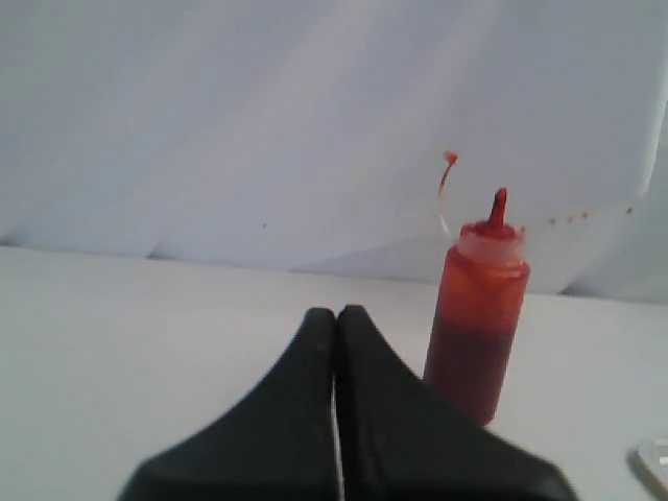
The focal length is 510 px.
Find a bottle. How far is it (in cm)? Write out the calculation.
Pixel: (485, 270)
Edges: (439, 293), (519, 313)
Span in pixels = sqrt((519 - 439)**2 + (313 - 293)**2) = 82 px
Real span ~ 6.7 cm
Distance from the camera = focal length * real span / span in pixels = 510 * 6.7 / 82 = 41.7 cm
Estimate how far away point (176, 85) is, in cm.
59.0
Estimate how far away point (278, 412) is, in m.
0.08
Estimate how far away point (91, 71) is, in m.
0.58
